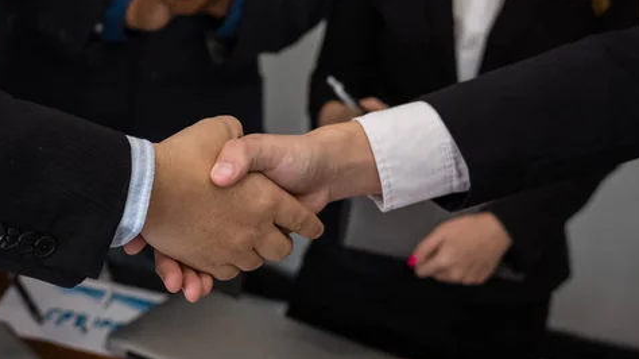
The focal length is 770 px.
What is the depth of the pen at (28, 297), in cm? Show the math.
Edges: (12, 275), (42, 323)
Real span parallel to the image plane ≈ 7.9 cm
Span in the image = √((42 - 12)² + (323 - 275)²) = 57 px
Distance = focal length · real span / span in the image = 770 · 7.9 / 57 = 106.7 cm
